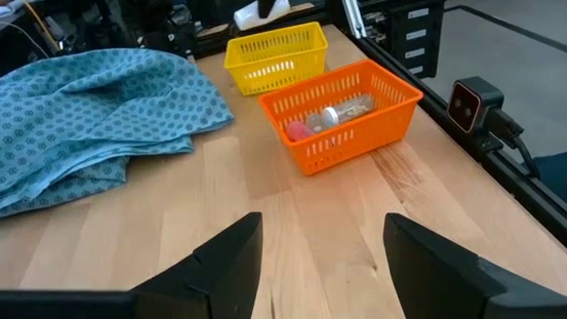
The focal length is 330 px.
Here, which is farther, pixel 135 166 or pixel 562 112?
pixel 562 112

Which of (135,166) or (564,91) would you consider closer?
(135,166)

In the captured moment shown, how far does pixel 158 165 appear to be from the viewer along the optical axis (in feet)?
1.51

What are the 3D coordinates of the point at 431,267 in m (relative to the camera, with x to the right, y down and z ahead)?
(0.034, 0.025, 0.076)

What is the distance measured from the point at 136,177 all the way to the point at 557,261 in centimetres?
46.1

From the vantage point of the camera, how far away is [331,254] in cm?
31.4

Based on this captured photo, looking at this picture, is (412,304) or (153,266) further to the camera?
(153,266)

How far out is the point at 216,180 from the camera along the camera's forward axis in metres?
0.42

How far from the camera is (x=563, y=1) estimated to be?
2.31m

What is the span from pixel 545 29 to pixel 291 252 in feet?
8.15

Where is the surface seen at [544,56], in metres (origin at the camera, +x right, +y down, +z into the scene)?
(1.440, -0.565, 1.797)

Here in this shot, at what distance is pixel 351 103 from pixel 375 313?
0.846 feet

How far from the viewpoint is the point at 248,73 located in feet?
1.64

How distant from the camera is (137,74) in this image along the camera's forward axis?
19.97 inches

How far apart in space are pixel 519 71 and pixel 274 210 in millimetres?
1897

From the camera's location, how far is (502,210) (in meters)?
0.31

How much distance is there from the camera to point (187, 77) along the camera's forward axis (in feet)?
1.63
